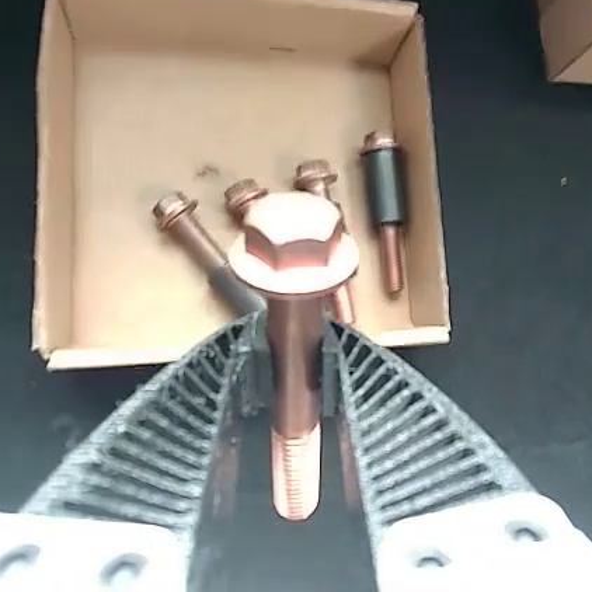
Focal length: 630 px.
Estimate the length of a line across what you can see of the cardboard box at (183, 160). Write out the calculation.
Physical span ≈ 16.3 cm
Edge pixels: (39, 169), (433, 145)
Span in pixels = √((433 - 39)² + (169 - 145)²) = 395 px
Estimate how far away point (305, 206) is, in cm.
11.5
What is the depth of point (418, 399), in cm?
10.5
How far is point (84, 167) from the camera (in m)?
0.284
